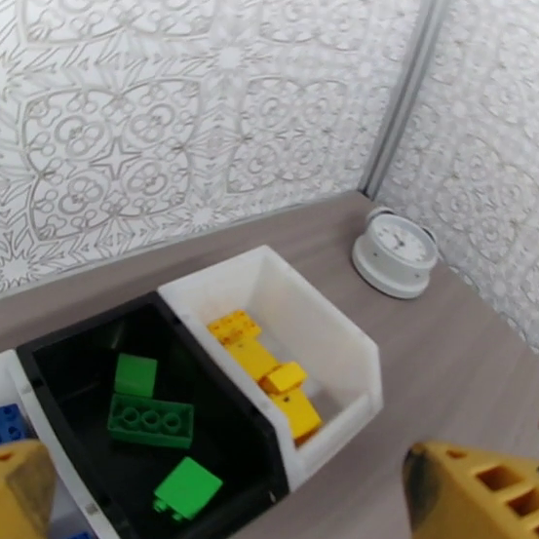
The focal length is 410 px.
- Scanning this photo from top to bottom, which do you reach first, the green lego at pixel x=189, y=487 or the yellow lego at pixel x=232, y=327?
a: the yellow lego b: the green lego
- a: the yellow lego
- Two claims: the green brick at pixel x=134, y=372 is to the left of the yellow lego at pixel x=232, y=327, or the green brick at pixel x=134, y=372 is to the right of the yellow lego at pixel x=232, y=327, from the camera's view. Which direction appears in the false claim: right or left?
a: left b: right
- b: right
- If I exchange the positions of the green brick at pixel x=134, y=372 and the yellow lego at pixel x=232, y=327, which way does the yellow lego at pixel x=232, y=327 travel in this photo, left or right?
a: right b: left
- b: left
